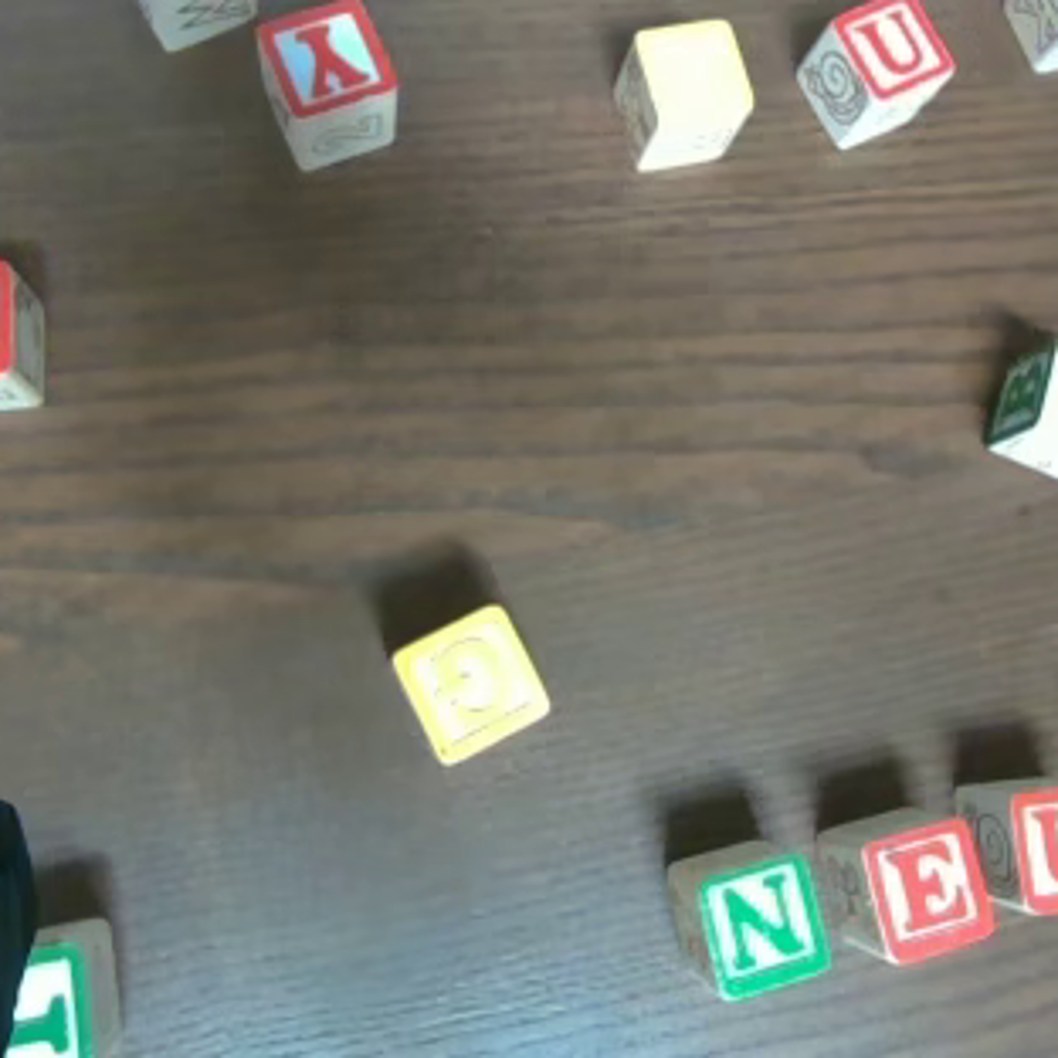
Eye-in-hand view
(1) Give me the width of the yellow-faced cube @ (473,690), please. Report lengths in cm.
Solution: 3.0 centimeters or so.
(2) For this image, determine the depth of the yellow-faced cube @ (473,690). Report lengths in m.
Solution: Around 0.269 meters.
